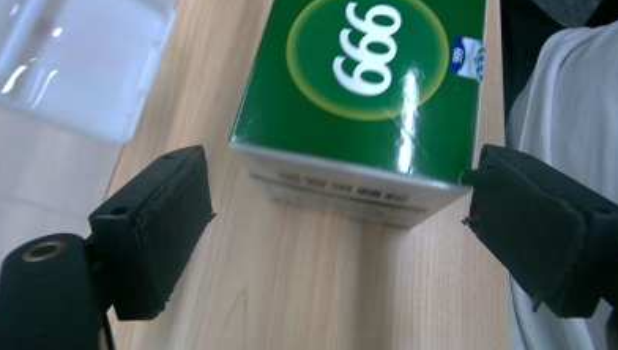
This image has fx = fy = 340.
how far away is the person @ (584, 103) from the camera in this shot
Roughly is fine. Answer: 20 centimetres
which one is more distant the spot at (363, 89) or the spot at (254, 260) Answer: the spot at (254, 260)
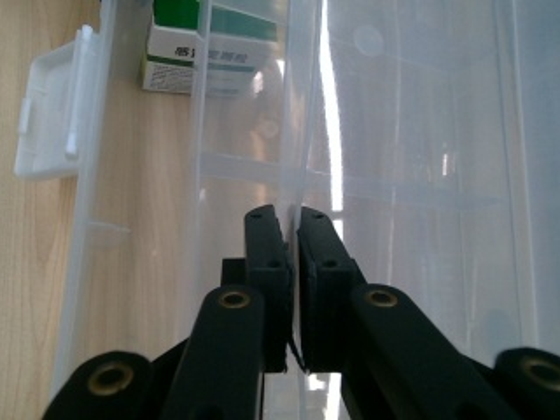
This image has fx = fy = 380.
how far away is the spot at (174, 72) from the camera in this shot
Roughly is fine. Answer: 25 centimetres
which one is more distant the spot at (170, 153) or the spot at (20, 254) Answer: the spot at (170, 153)
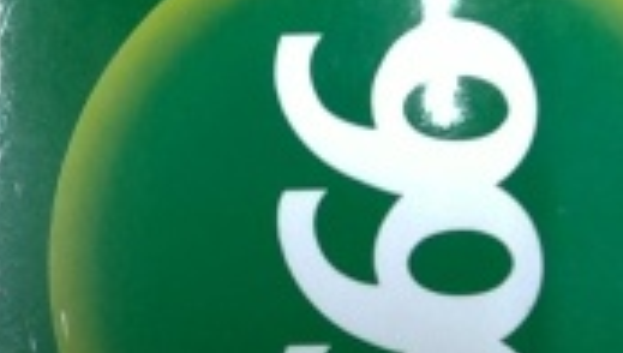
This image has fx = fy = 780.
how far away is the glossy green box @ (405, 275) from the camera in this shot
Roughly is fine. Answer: 6 centimetres
